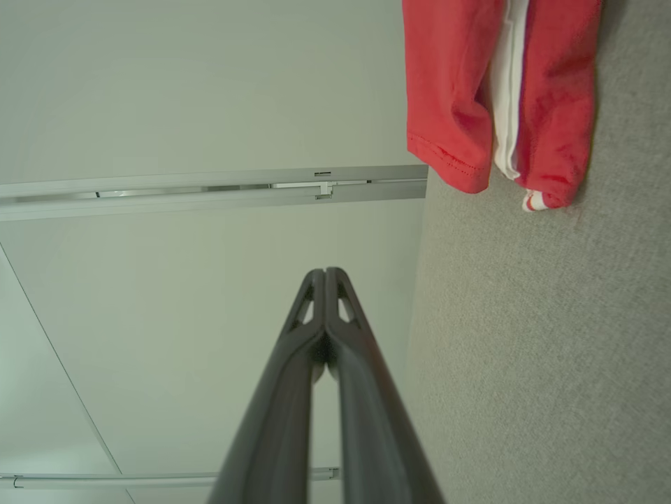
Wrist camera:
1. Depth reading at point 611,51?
5.2 in
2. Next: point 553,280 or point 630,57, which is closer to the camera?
point 630,57
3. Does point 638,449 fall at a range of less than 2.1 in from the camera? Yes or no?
no
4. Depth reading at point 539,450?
7.2 in
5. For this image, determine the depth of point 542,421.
7.1 in
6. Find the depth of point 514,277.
7.8 in
